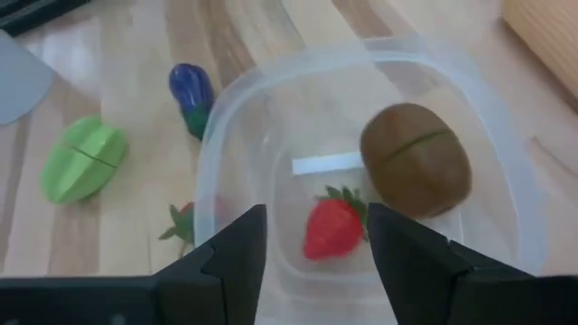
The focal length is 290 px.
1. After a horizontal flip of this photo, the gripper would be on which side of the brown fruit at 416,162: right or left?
right
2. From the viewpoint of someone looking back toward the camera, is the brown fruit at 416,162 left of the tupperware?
yes
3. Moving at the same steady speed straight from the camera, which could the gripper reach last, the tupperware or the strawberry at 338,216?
the tupperware
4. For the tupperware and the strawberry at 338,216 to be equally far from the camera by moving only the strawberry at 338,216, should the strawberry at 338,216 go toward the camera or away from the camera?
away from the camera
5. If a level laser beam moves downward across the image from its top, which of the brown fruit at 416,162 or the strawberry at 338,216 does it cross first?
the brown fruit
